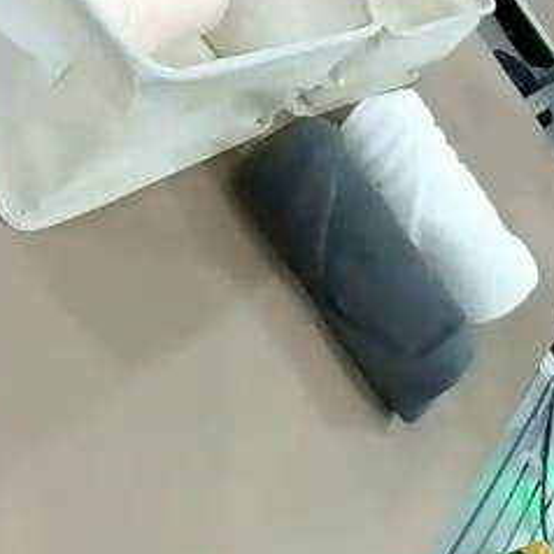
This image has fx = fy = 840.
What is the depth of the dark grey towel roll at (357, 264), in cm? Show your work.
Actual size ≈ 20.5 cm
Opposite edges: (271, 140), (445, 390)
Size in pixels = √((445 − 271)² + (390 − 140)²) = 305 px
Distance = focal length × actual size ÷ size in pixels = 840 × 20.5 ÷ 305 = 56.5 cm
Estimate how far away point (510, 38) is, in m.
2.876
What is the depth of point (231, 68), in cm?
40.6
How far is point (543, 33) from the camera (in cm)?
181.5
